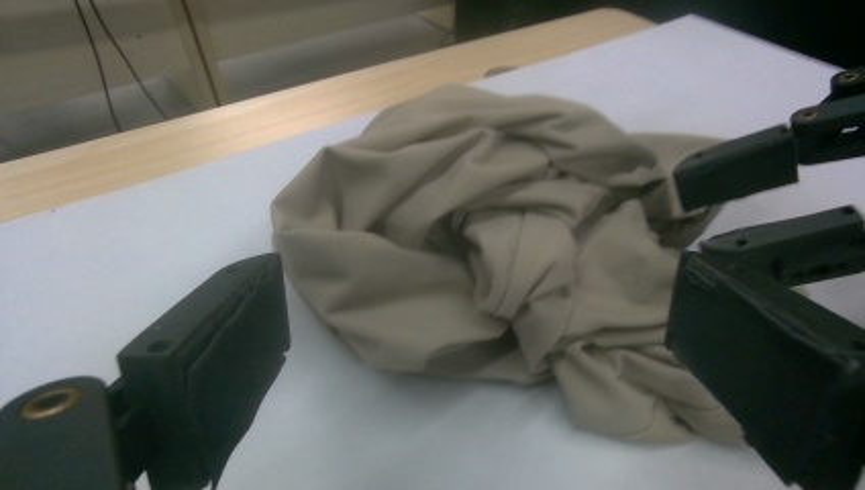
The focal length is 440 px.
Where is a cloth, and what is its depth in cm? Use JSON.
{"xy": [490, 254], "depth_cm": 15.5}
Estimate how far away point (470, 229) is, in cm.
16.2
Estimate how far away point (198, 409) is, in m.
0.06
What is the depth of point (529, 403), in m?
0.18
